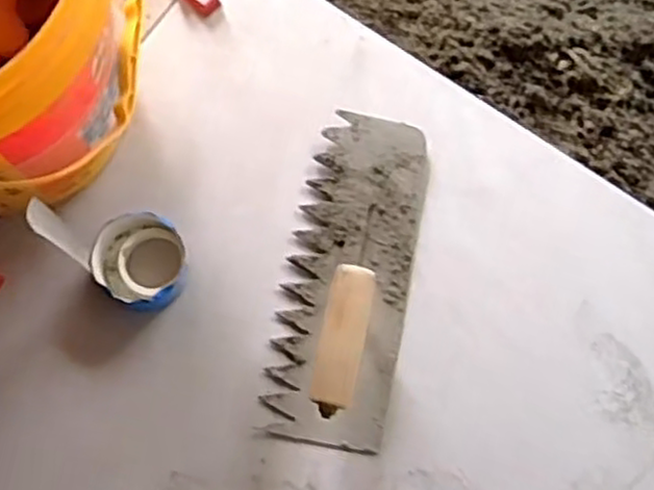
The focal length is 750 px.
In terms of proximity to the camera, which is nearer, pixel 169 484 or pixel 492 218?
pixel 169 484

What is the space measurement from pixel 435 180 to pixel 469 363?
0.526 ft

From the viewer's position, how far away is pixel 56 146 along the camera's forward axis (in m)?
0.521

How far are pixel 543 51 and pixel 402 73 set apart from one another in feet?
0.420

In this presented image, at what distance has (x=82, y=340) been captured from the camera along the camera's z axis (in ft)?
1.984

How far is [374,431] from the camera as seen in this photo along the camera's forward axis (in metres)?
0.615

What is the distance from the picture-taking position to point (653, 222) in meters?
0.682

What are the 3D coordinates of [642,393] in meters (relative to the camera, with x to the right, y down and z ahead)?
(0.263, 0.125, 0.643)

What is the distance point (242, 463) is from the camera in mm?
603

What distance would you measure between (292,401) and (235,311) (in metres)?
0.087

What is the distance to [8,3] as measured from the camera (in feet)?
1.591

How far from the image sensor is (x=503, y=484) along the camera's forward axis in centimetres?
61.7

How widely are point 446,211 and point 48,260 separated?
13.43 inches

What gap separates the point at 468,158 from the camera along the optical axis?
66.8 cm

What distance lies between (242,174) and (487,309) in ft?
0.794

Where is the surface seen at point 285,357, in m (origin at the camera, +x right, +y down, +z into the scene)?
(-0.034, 0.093, 0.618)

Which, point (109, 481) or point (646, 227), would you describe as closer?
point (109, 481)

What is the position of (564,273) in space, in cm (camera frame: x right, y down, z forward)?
(20.4, 2.4, 65.8)

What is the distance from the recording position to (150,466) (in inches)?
23.39

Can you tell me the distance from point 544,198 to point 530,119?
77 millimetres
